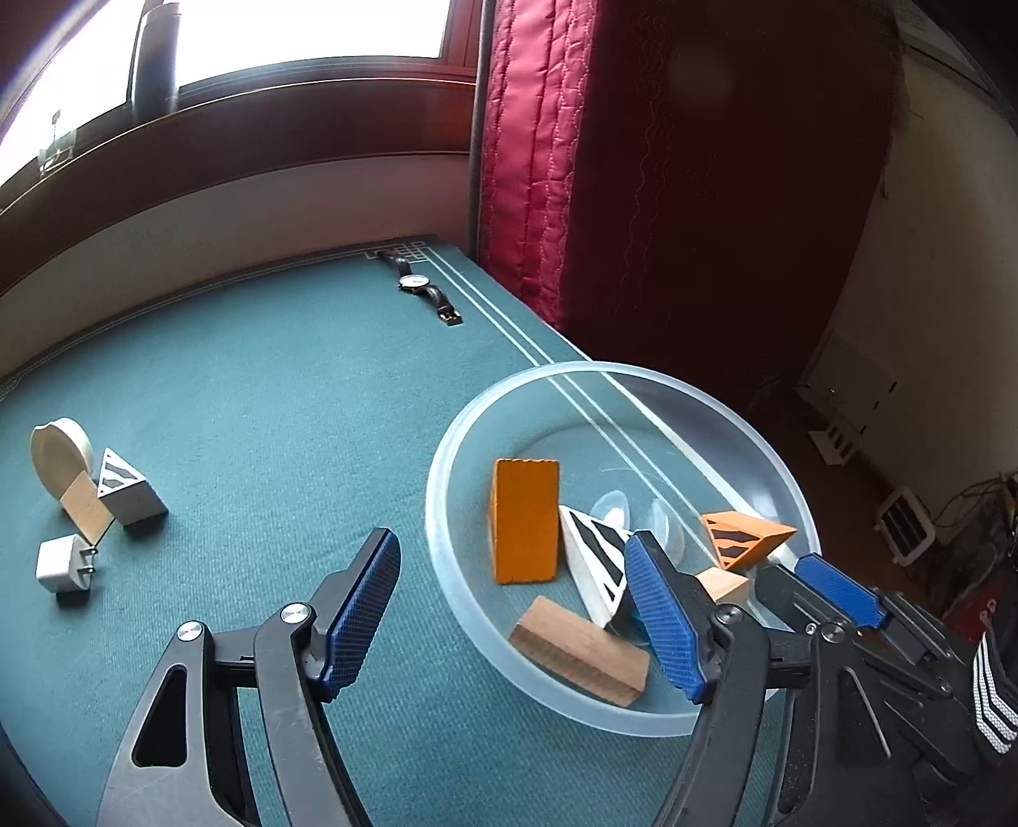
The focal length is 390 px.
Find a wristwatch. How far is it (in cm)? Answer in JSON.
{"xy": [419, 286], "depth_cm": 36.6}
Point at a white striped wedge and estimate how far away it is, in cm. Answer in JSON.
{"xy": [591, 546], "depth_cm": 16.4}
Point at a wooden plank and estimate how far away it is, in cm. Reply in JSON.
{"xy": [579, 652], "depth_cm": 13.7}
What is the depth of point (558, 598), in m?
0.176
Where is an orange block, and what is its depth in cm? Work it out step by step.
Location: (524, 519)
Opposite edges: (490, 521), (559, 521)
Apparent span = 559 - 490 = 69 px
Real span ≈ 3.2 cm
Depth = focal length × real span / apparent span = 390 × 3.2 / 69 = 18.1 cm
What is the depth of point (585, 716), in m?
0.110
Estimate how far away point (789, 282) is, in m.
0.605
